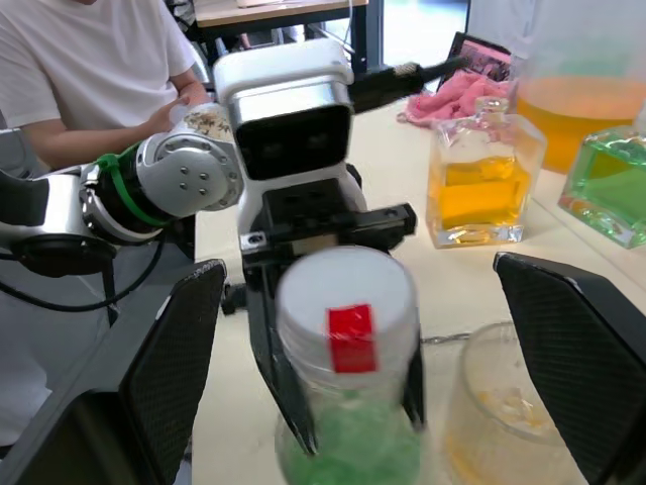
Query: So how far away from us is the spot at pixel (x=321, y=136) in this picture? [metres] Answer in a sentence.
Result: The depth of the spot at pixel (x=321, y=136) is 0.14 meters.
Query: how much farther is the spot at pixel (x=488, y=125) compared to the spot at pixel (x=522, y=291)
[metres] Answer in a sentence.
Result: From the viewpoint, the spot at pixel (x=488, y=125) is farther than the spot at pixel (x=522, y=291) by approximately 0.27 meters.
Query: Can you tell how far the spot at pixel (x=469, y=447) is from the camera? [metres] Answer in a sentence.
Result: Along the camera's viewing axis, the spot at pixel (x=469, y=447) is 0.21 meters out.
